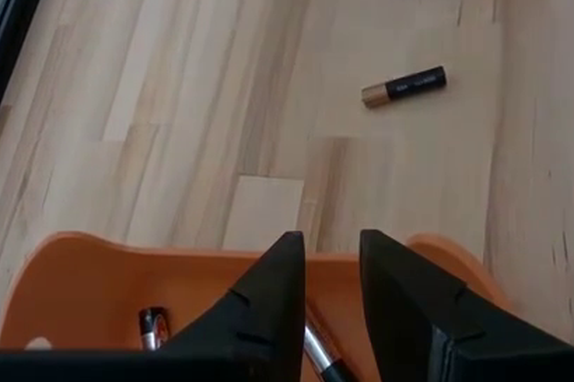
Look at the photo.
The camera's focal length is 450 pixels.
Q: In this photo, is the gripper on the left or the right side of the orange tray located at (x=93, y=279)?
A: Right.
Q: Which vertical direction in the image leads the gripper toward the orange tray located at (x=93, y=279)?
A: Down.
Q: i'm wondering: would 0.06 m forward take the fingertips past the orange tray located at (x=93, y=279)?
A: No.
